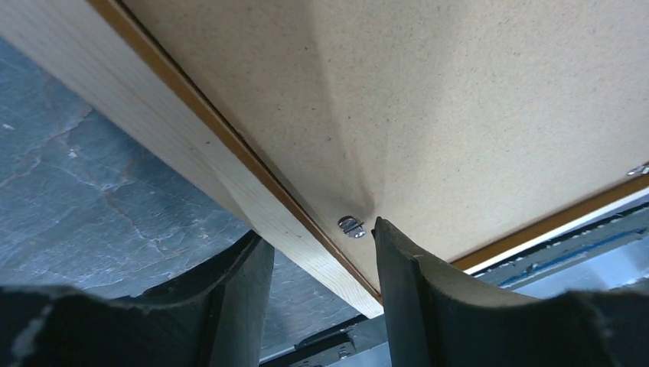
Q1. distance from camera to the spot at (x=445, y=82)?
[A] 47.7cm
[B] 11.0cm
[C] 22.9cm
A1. [B]

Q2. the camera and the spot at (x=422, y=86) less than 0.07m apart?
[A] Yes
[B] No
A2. [B]

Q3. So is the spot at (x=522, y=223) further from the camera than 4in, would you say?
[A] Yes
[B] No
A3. [A]

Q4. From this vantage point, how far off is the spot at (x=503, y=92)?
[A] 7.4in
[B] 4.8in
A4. [B]

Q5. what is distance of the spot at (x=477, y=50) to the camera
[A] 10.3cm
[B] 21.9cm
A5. [A]

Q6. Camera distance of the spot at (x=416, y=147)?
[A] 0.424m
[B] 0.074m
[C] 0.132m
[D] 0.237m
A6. [C]

